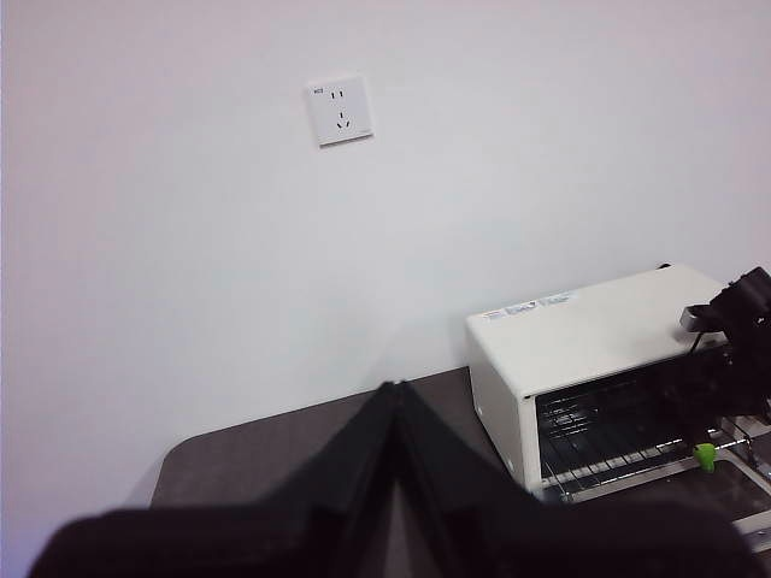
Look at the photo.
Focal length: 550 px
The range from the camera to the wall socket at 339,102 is 32.5 inches.
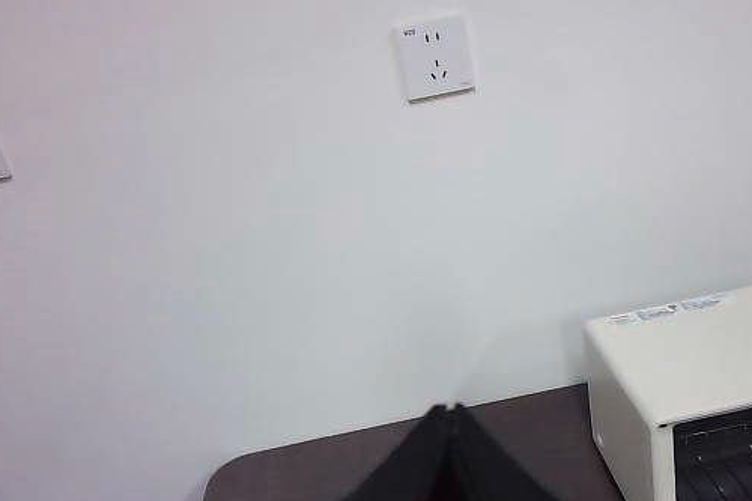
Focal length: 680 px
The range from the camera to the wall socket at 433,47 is 32.5 inches.
